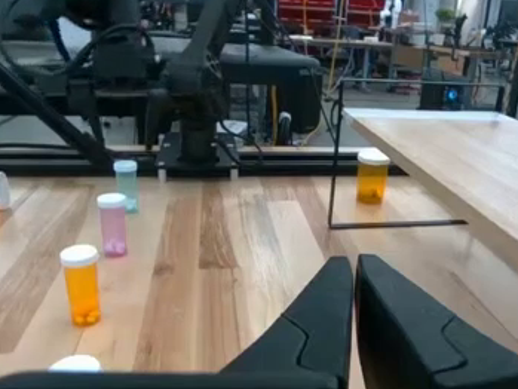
If an object sitting exactly at the photo's centre swapped places with the pink bottle at 113,201, which way would that object move, right or left? Return JSON.
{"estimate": "left"}

In the unaltered camera image, is the pink bottle at 113,201 to the right or left of the gripper? Return JSON.
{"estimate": "left"}

